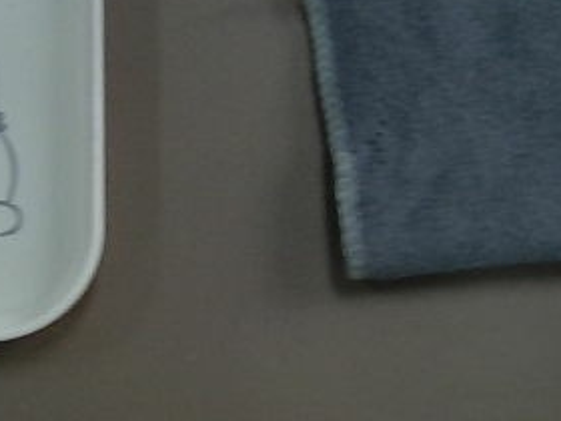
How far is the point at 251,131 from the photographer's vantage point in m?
0.313

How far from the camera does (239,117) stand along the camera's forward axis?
0.314m

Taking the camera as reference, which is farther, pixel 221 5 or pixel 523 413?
pixel 221 5

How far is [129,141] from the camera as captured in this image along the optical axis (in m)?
0.313

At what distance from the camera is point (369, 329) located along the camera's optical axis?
29.6cm

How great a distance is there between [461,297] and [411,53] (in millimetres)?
81

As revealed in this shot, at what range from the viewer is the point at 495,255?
0.948 ft

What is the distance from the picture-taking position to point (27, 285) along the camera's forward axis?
301 mm

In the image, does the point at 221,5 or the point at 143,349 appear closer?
the point at 143,349

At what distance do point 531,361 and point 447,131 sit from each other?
0.254ft

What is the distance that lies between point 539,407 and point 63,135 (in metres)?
0.178

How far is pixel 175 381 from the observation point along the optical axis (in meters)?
0.294

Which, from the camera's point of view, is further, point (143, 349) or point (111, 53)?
point (111, 53)

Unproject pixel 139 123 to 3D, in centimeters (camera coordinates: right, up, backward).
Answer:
(-4.8, 2.9, -31.4)

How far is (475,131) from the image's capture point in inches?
11.80

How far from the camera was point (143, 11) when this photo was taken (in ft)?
1.062

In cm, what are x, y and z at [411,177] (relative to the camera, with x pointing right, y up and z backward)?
(4.1, 1.0, -29.4)

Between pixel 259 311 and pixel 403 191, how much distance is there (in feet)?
0.195

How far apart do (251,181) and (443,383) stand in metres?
0.090

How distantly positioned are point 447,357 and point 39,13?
181mm

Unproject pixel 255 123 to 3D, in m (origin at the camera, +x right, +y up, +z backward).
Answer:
(-0.009, 0.029, -0.313)
